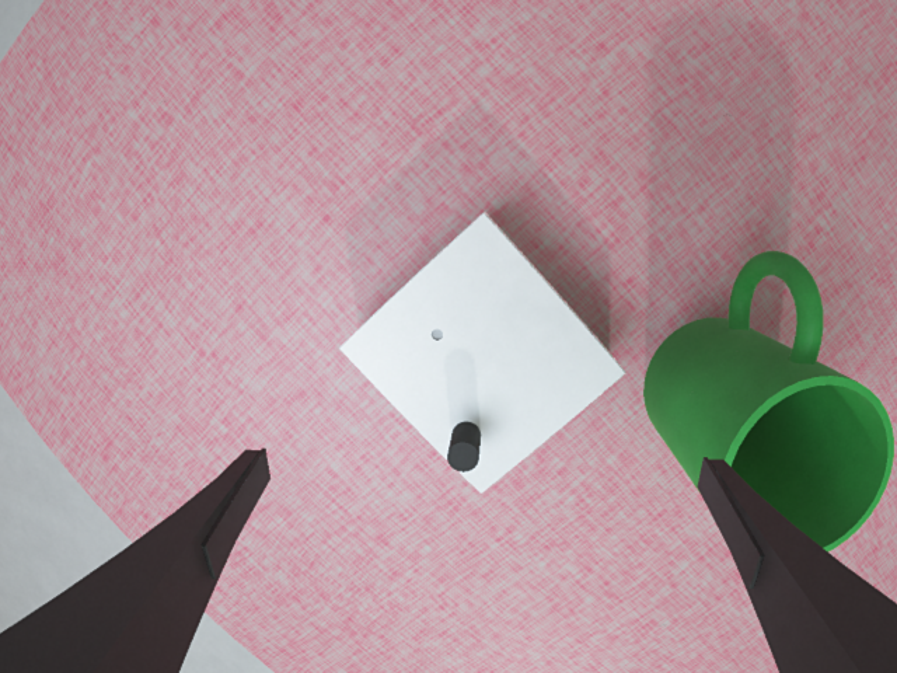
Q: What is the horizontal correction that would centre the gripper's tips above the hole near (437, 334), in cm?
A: around 2.4 cm
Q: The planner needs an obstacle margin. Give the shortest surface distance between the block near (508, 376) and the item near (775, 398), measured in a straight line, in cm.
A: around 2.1 cm
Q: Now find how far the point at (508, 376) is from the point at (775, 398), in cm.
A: around 11.0 cm
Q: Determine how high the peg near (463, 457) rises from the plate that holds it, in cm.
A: around 2.4 cm
